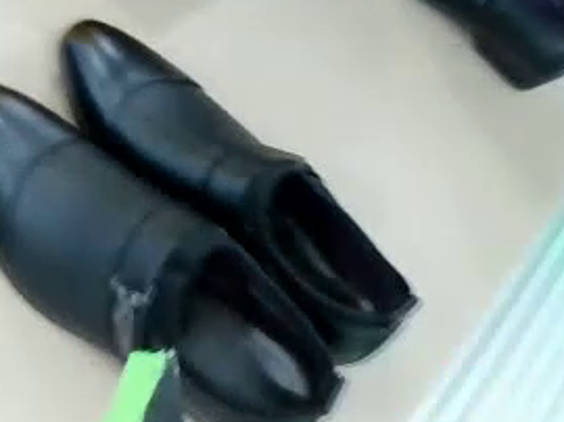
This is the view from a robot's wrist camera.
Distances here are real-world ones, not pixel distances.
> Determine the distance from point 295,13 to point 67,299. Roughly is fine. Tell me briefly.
Approximately 29 centimetres.
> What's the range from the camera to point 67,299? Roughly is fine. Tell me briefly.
I'd say 40 centimetres.
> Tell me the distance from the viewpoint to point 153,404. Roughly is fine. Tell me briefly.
Approximately 13 centimetres.
